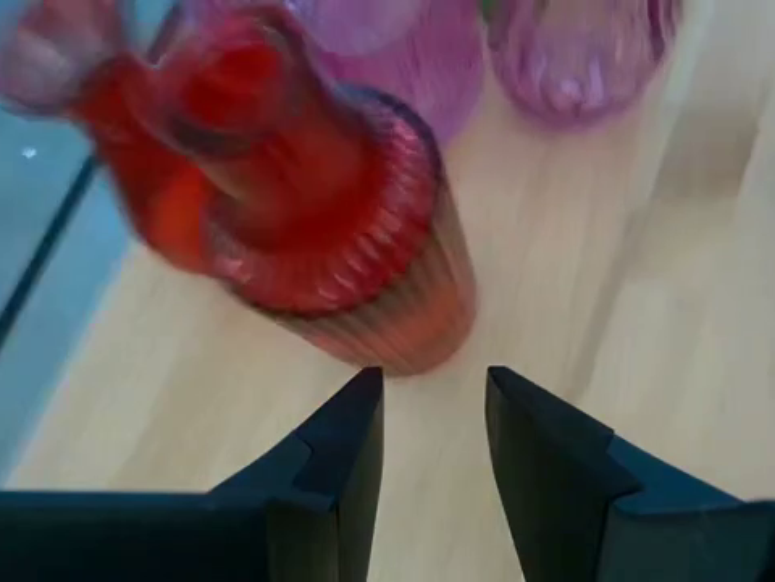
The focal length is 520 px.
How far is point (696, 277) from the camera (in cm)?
31.1
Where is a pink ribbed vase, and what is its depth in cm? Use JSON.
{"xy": [578, 49], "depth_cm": 15.9}
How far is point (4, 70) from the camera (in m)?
0.13
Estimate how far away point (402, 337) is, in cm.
14.9
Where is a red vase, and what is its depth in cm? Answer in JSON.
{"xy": [335, 228], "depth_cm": 12.1}
